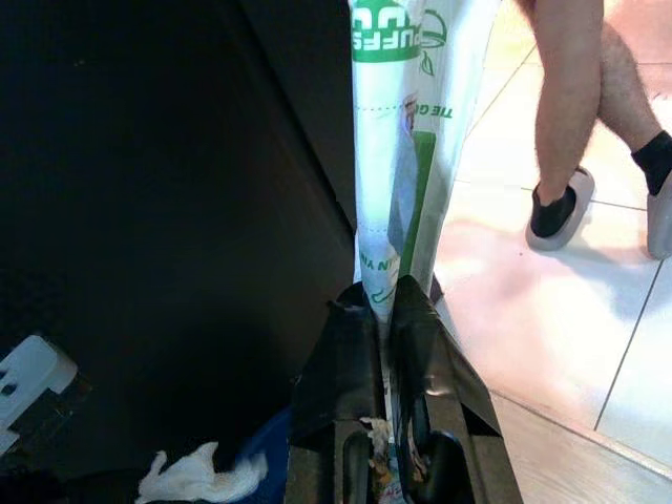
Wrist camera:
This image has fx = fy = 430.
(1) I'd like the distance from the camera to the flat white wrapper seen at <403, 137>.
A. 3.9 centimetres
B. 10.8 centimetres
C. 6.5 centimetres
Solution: C
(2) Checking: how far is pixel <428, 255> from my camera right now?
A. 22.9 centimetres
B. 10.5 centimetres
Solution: B
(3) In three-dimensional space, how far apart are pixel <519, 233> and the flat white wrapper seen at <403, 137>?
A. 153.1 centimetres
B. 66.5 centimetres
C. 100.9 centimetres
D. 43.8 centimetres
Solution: C
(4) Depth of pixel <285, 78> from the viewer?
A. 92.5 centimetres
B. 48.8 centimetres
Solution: B
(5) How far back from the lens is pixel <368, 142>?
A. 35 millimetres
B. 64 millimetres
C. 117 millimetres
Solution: B
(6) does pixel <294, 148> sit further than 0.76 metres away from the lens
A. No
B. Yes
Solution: A
